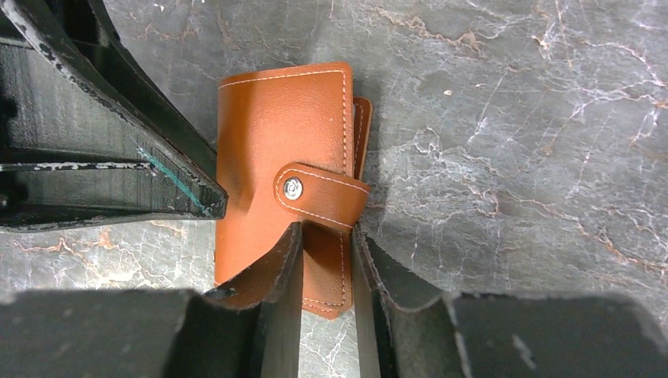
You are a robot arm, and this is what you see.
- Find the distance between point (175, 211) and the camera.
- Point (175, 211) sits about 14.3 cm away.
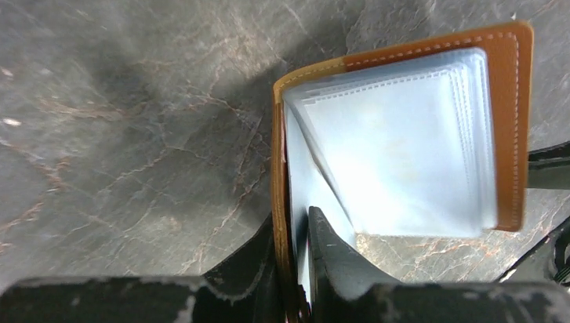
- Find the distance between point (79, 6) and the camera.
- Point (79, 6) sits about 10.9 cm away.
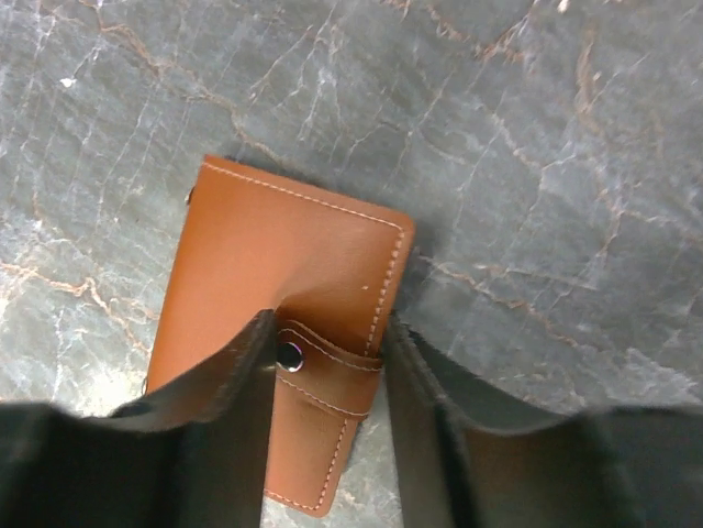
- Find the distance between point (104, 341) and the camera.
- Point (104, 341) sits about 18.7 cm away.
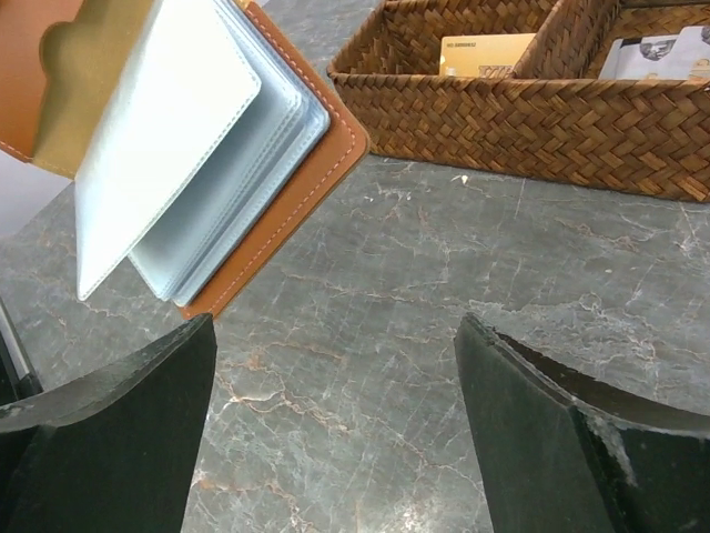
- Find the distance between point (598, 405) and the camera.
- Point (598, 405) sits about 7.9 cm away.
